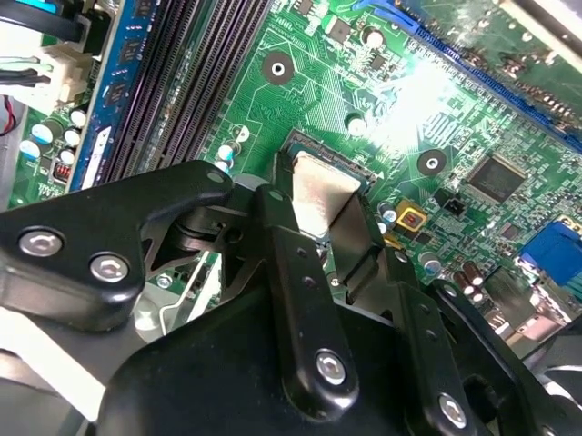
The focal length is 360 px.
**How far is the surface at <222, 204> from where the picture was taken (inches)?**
about 4.2in

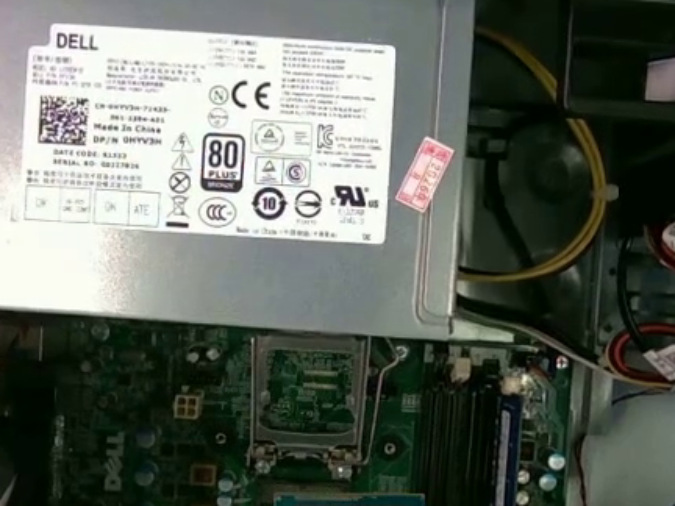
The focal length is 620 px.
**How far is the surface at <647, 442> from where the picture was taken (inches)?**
about 11.5in

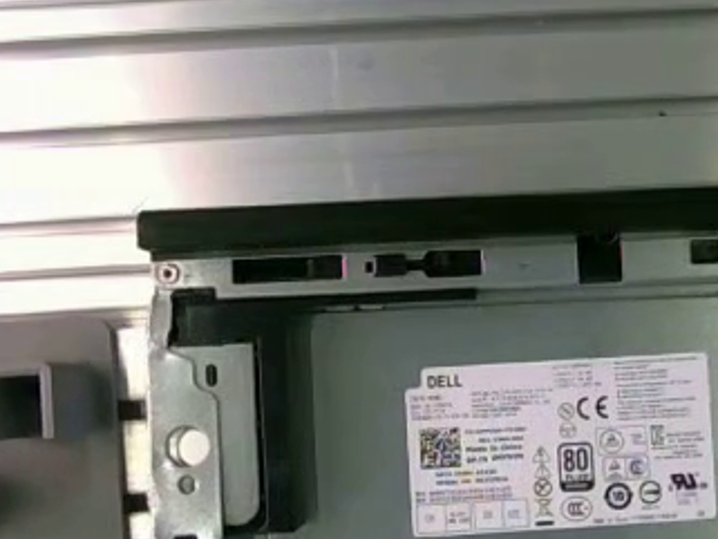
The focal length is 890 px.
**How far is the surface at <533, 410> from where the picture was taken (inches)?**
about 8.6in

